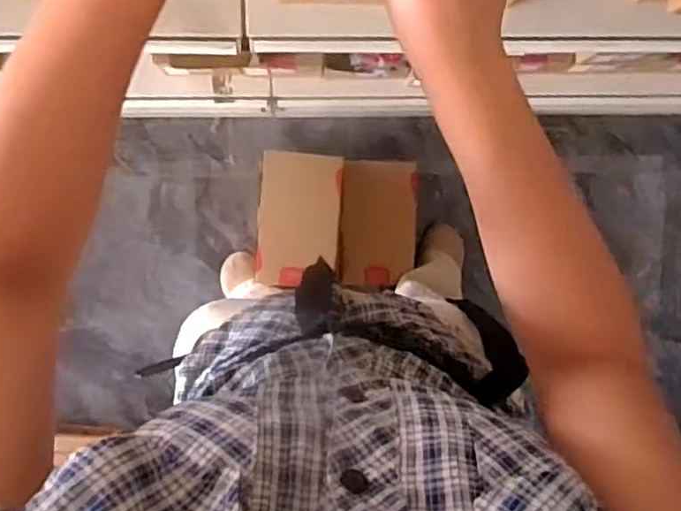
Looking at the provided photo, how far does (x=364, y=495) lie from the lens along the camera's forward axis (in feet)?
0.889

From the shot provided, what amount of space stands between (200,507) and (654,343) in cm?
157.7

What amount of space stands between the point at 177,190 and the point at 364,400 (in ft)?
4.063

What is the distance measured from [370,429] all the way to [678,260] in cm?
155.9

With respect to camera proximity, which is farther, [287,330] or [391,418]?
[287,330]

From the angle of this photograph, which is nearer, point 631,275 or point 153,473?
point 153,473

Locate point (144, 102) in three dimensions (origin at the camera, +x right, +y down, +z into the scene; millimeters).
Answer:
(-406, -315, 1373)

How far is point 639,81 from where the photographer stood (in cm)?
144.6

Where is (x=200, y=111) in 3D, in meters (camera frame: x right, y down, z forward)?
(-0.293, -0.302, 1.391)

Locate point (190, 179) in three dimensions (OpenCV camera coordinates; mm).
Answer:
(-338, -172, 1487)

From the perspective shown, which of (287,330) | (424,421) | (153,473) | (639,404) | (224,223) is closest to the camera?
(153,473)

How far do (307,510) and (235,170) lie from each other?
1.265m

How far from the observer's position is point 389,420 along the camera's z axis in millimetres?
312

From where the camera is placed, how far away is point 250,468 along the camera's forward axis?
27.1 centimetres

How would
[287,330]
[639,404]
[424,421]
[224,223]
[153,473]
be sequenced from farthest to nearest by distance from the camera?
1. [224,223]
2. [287,330]
3. [639,404]
4. [424,421]
5. [153,473]

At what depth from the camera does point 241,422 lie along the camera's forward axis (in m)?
0.293

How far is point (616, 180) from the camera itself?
1.612m

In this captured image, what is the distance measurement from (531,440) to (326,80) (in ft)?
3.558

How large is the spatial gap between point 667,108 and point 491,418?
1.360 metres

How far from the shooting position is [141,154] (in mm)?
1465

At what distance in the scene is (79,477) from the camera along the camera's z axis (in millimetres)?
243

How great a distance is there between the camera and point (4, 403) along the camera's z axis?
32.7 centimetres

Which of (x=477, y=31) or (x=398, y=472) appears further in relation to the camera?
(x=477, y=31)
